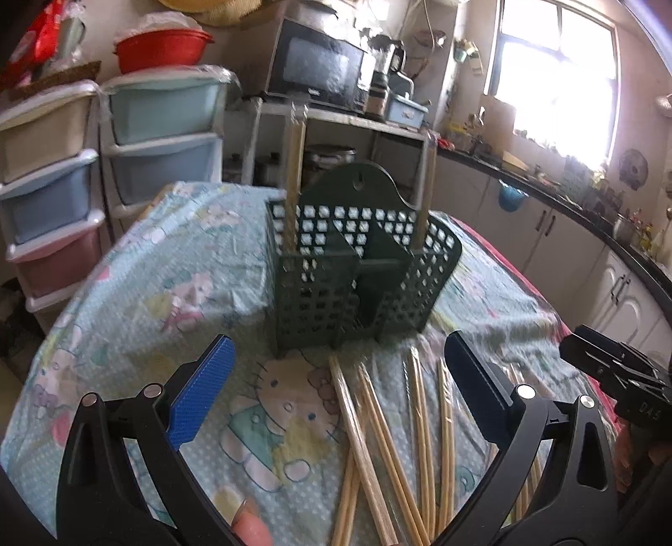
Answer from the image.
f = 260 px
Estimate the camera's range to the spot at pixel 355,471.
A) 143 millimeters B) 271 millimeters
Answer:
A
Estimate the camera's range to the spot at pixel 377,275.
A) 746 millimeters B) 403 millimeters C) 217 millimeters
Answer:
C
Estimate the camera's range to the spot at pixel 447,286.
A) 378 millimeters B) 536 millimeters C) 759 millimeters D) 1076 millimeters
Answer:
A
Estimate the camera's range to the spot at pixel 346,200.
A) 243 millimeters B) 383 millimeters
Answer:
A
